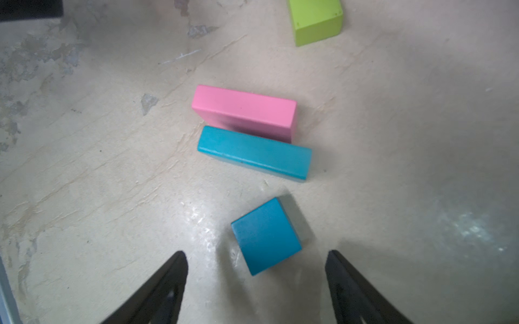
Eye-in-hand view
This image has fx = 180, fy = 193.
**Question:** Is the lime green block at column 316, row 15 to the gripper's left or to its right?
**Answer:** I'd say right.

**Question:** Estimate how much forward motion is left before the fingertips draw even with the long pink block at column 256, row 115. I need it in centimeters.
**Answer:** Approx. 3.7 cm.

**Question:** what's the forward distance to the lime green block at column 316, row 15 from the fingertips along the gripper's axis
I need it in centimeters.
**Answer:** Around 8.0 cm forward.

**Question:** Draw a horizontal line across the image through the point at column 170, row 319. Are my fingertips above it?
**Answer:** Yes.

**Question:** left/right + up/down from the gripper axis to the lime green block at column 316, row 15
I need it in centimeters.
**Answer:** Shift 3.7 cm right and 11.3 cm up.

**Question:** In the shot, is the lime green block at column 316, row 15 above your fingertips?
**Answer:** Yes.

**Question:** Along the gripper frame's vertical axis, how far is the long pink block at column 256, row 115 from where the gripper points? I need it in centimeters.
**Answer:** Move the gripper 6.4 cm up.

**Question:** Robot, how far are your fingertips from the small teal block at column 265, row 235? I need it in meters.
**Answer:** roughly 0.014 m

